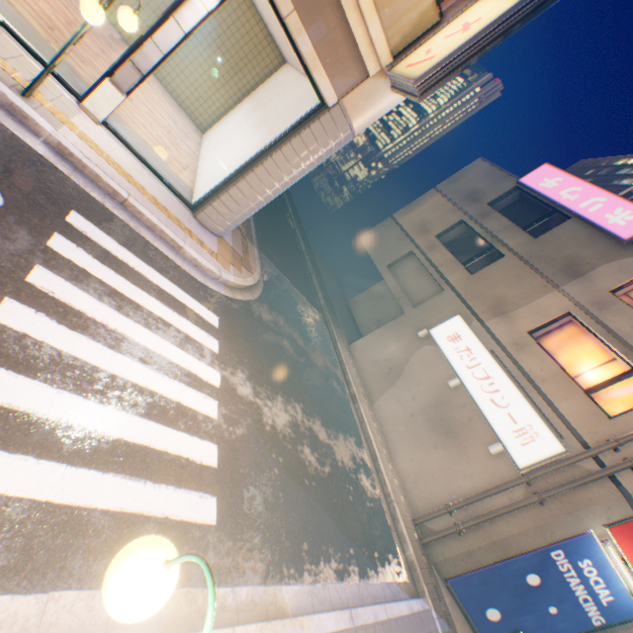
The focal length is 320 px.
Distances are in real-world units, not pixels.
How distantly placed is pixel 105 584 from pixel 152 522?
278cm

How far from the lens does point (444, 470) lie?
11070mm

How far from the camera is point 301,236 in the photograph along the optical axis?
22.1 meters

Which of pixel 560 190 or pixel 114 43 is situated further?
pixel 560 190

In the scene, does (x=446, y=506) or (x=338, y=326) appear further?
(x=338, y=326)

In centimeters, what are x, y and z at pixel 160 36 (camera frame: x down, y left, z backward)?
(-524, 291, -591)

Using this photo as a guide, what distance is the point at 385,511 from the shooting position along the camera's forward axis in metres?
9.44

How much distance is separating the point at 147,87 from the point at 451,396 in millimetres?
15470

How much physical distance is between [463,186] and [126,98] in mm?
17517

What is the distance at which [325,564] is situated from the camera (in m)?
5.74

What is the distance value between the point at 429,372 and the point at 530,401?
11.7 feet

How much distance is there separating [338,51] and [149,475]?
8.30m

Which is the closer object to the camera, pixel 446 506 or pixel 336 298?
pixel 446 506

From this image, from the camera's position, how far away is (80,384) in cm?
364

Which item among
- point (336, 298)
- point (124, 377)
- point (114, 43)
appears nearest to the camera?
point (124, 377)

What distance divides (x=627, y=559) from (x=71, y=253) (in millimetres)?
14708

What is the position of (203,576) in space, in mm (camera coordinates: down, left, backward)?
(3027, 1320, -3689)

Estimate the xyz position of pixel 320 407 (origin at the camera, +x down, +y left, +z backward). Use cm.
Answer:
(272, -13, -941)

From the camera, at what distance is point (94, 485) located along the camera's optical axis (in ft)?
10.6

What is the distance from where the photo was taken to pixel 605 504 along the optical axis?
867 centimetres

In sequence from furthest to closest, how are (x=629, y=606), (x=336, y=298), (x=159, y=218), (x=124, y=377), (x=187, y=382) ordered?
(x=336, y=298)
(x=629, y=606)
(x=159, y=218)
(x=187, y=382)
(x=124, y=377)

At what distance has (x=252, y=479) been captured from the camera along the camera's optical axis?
17.3ft

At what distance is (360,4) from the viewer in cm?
602
